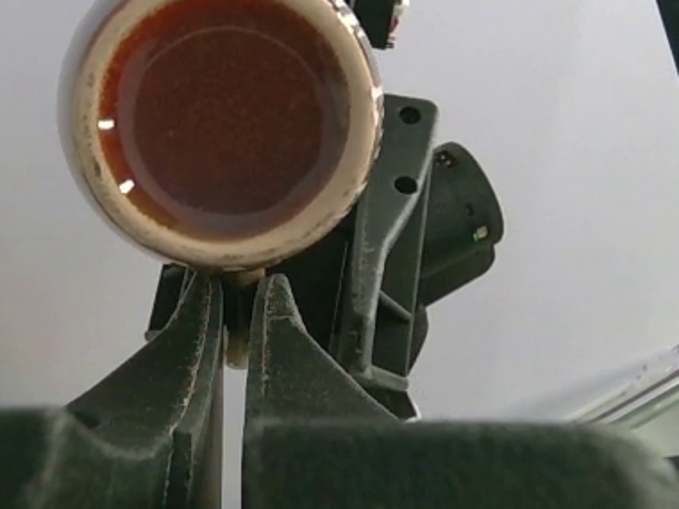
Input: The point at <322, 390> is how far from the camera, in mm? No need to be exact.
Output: around 86 millimetres
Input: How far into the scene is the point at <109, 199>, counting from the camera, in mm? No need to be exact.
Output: around 109 millimetres
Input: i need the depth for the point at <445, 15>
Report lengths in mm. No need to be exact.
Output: around 730 millimetres
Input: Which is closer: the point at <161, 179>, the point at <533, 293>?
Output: the point at <161, 179>
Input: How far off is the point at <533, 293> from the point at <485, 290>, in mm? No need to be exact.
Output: around 63 millimetres
